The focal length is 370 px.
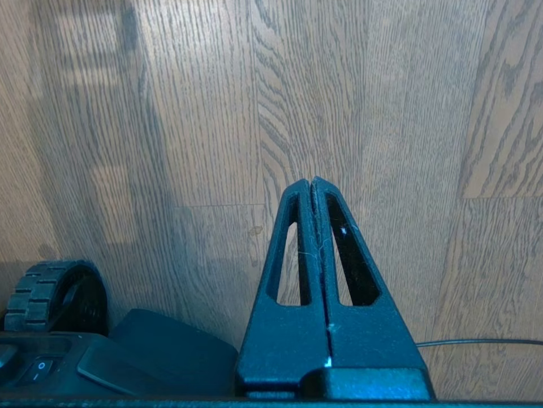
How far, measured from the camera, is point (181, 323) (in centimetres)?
54.9

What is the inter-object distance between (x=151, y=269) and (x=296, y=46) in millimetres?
368

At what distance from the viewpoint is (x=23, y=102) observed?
1.492ft

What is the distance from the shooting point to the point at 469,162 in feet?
1.455

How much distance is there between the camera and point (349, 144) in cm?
44.6

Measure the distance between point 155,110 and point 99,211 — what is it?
0.558 feet

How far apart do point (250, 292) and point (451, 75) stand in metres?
0.391

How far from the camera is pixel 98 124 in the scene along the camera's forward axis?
1.511 feet

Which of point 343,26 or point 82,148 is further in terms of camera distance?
point 82,148

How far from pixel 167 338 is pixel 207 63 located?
360mm

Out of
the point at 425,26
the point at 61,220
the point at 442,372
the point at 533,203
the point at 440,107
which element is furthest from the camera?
the point at 442,372

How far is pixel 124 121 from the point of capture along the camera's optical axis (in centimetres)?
45.7

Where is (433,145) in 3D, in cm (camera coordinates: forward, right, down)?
(43.8, 19.7, -7.0)

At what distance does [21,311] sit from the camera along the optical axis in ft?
1.434

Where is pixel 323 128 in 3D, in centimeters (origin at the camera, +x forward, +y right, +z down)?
(44.2, 6.3, -9.0)

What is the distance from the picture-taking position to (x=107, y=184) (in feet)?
1.624

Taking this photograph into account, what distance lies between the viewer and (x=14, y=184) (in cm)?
50.4

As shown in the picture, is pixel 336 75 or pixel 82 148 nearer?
pixel 336 75

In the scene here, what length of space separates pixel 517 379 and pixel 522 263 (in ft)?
0.762

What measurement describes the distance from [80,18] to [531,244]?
62.8 centimetres

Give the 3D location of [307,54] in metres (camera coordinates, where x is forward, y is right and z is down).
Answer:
(0.409, 0.040, -0.167)

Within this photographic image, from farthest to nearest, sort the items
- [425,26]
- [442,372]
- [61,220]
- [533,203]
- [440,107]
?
[442,372]
[61,220]
[533,203]
[440,107]
[425,26]

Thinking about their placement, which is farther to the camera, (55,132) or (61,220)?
(61,220)
